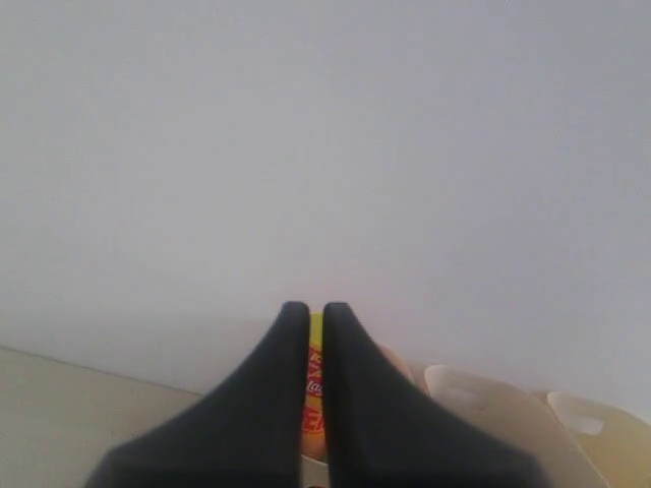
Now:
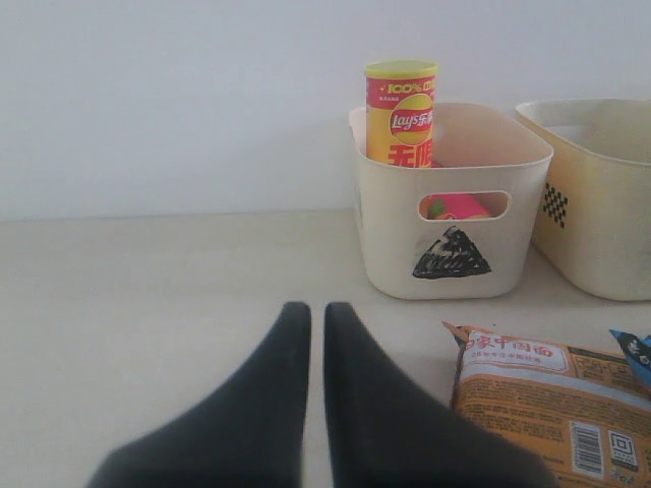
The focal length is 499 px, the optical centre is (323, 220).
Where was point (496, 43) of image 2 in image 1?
[422, 306]
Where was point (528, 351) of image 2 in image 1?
out of view
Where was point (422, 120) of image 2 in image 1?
hidden
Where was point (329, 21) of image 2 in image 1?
[281, 243]
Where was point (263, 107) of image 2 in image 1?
[196, 293]
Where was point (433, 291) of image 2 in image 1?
out of view
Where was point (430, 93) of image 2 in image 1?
hidden
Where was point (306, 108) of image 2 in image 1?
[236, 305]
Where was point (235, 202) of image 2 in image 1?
[134, 369]
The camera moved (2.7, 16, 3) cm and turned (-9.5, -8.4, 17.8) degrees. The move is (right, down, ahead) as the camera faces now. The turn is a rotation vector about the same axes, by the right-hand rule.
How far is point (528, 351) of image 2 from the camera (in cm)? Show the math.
Same point in image 1: out of view, so can't triangulate
Depth ≈ 35.8 cm
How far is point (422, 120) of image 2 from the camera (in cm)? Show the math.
Same point in image 1: hidden, so can't triangulate
Depth ≈ 50.7 cm
